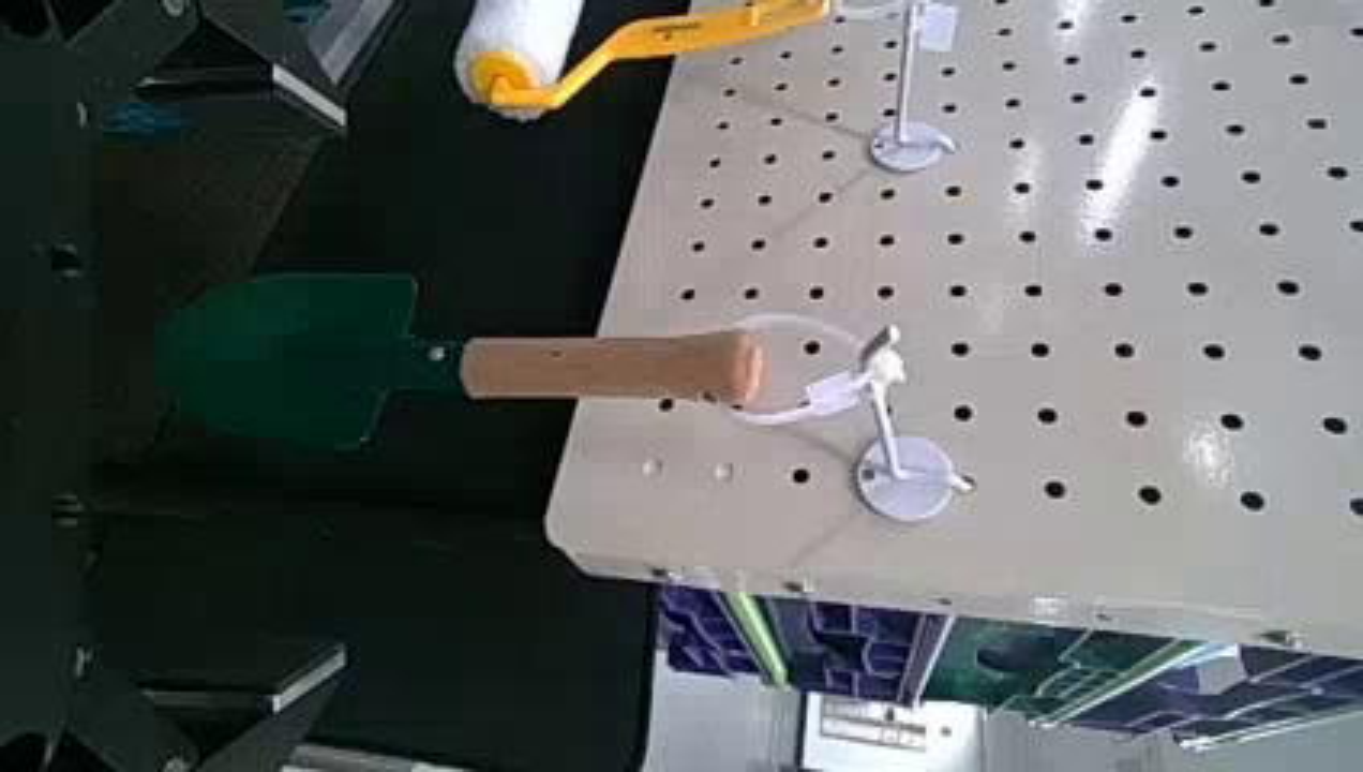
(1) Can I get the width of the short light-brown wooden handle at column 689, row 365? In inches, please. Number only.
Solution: 0.6
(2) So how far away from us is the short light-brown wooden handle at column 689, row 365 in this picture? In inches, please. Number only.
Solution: 7.1
